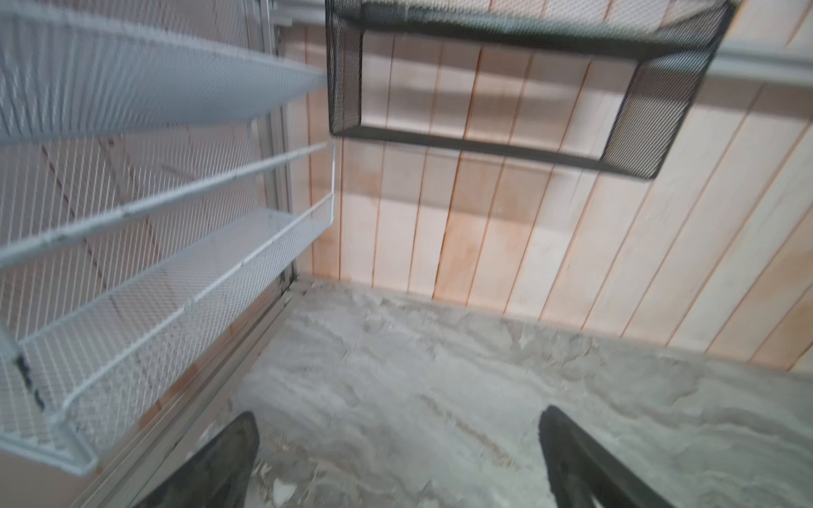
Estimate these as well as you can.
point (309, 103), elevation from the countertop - 266 mm
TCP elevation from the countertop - 214 mm
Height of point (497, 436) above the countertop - 0 mm
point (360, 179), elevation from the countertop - 168 mm
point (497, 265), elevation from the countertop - 63 mm
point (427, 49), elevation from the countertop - 345 mm
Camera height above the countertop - 304 mm
